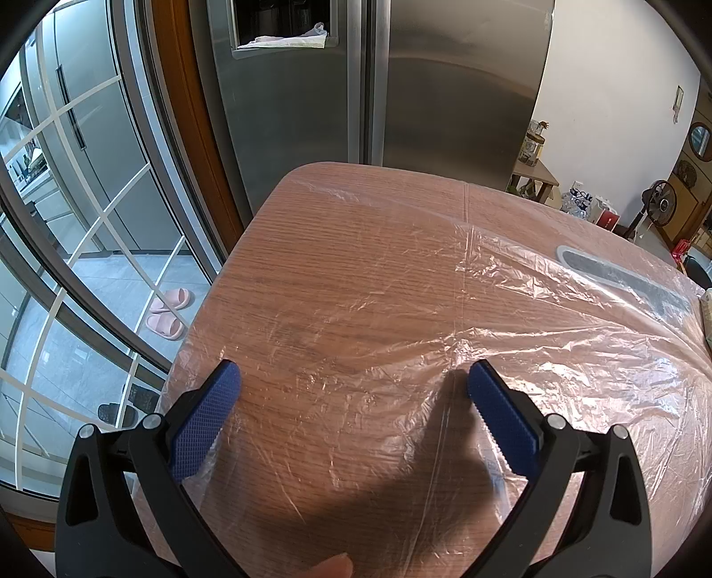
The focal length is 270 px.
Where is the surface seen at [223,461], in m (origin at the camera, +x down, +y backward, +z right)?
(0.070, -0.088, -0.053)

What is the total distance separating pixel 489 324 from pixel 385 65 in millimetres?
647

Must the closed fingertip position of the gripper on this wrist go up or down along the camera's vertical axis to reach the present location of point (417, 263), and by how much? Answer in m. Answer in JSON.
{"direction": "up", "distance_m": 0.050}

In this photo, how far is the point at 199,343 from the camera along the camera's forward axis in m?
0.119

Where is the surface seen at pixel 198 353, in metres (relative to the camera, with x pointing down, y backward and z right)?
(0.030, -0.115, -0.075)

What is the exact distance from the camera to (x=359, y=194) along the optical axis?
182mm

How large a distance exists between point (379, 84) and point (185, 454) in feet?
2.364

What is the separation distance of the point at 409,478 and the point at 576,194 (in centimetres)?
202.0

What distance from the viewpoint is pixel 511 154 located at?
0.654 m

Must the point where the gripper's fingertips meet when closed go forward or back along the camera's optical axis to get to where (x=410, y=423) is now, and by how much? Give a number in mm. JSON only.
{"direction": "back", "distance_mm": 31}

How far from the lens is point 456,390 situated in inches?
4.20

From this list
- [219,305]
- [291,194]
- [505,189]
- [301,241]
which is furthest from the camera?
[505,189]

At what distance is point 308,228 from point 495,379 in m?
0.131

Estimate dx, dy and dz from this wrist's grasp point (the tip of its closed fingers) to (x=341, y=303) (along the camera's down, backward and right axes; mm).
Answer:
(-29, -2, -5)

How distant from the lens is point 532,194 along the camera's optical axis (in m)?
1.257

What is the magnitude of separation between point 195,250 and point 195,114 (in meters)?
0.505

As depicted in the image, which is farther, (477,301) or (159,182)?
(159,182)

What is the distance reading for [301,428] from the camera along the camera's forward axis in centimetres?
9.8

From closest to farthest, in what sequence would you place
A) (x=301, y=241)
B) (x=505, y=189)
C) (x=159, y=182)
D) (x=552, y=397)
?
1. (x=552, y=397)
2. (x=301, y=241)
3. (x=159, y=182)
4. (x=505, y=189)

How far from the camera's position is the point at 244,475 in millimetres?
85

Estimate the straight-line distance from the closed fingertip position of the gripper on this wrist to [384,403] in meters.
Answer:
0.031

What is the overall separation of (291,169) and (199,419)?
810mm

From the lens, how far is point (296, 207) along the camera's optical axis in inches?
6.87

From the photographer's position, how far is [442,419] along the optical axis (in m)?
0.100

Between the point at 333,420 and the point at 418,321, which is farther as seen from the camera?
the point at 418,321

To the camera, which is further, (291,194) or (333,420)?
(291,194)

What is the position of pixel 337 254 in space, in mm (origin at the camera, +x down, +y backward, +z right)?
(-20, -150, -9)
